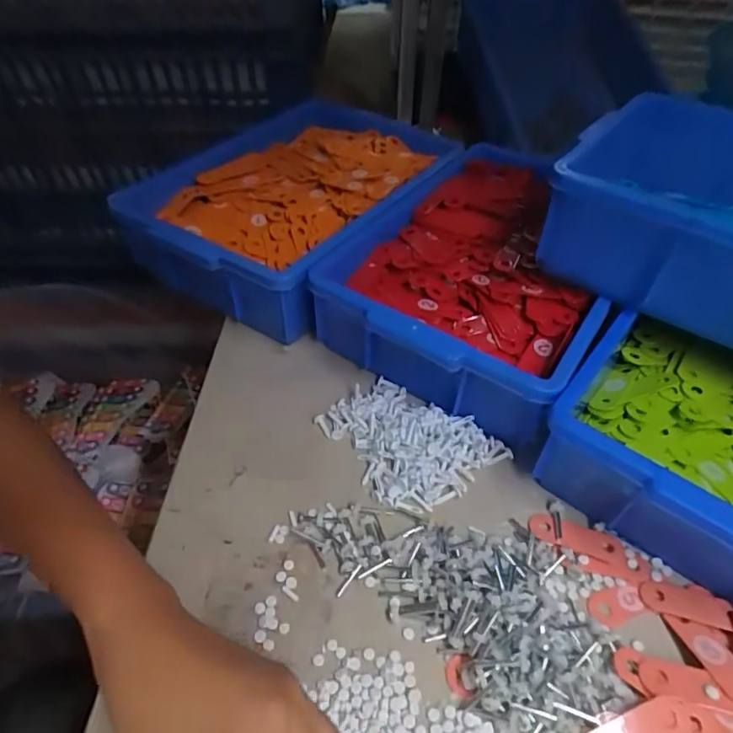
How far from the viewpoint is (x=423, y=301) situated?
48.6 cm

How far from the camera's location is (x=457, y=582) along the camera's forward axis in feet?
1.164

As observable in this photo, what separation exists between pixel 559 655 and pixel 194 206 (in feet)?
1.775

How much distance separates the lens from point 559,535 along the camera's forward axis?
388mm

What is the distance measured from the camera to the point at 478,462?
0.439m

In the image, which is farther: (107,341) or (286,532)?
(107,341)

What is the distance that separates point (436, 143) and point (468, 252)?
0.211 m

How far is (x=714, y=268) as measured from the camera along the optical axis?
365 millimetres

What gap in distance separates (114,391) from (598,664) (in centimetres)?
100.8

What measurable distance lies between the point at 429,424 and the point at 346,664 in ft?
0.636

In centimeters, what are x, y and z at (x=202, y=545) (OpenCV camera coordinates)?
(-12.4, 13.6, 38.4)

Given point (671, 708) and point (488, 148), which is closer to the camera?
point (671, 708)

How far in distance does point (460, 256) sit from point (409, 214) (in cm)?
8.0

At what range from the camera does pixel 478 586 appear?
0.353 metres

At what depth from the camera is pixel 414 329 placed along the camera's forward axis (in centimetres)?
41.3

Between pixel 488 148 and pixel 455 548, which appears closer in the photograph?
pixel 455 548

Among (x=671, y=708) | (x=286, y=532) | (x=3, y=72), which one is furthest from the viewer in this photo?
(x=3, y=72)

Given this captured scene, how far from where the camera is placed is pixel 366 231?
512 mm

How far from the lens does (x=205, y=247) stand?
463 mm

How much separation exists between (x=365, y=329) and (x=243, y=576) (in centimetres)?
21.7

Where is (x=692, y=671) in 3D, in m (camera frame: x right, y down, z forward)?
(0.208, 0.194, 0.322)

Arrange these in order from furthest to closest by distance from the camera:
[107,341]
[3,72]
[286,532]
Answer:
[107,341] > [3,72] > [286,532]

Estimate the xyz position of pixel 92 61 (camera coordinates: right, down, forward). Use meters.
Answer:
(-0.421, -0.469, 0.778)
